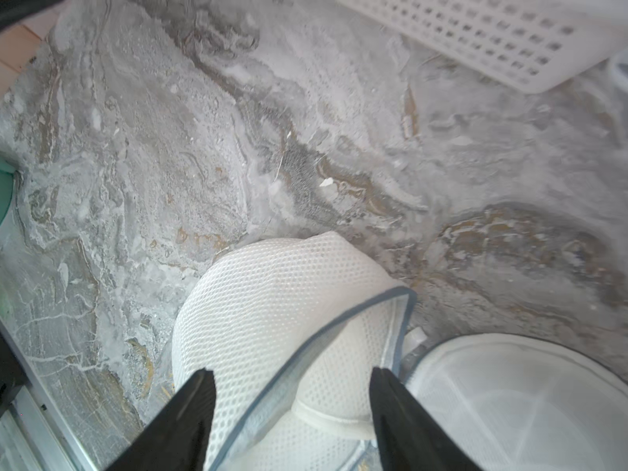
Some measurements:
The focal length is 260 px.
Where is the basket at (528,43) relative to my fingertips, in my own frame?
Shift 162 mm right, 116 mm up and 159 mm forward.
